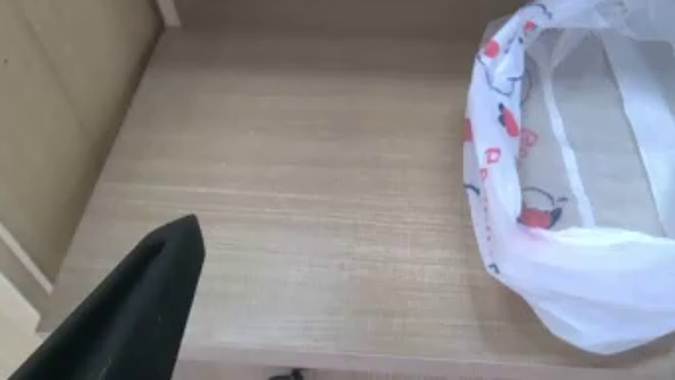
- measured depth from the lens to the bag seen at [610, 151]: 20.6 inches
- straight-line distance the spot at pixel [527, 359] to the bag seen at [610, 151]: 8.1 inches
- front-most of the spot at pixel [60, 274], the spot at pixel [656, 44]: the spot at pixel [60, 274]
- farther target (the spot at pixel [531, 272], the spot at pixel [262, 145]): the spot at pixel [262, 145]
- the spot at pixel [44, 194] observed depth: 19.9 inches
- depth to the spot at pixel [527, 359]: 16.3 inches
